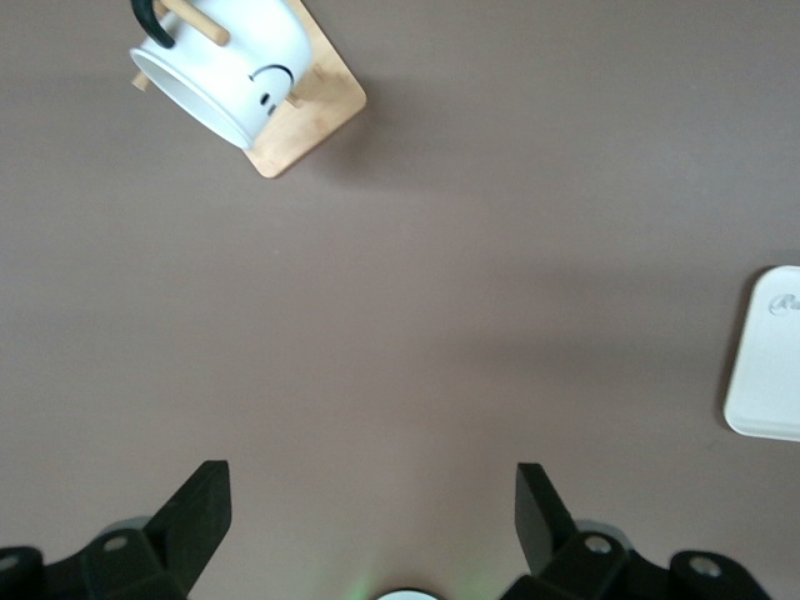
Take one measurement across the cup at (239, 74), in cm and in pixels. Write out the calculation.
Physical span: about 11.5 cm
Edge pixels: (145, 74), (303, 74)
Span in pixels = 303 - 145 = 158 px
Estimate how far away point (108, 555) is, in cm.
10.0
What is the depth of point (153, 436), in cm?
69.1
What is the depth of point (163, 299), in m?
0.650
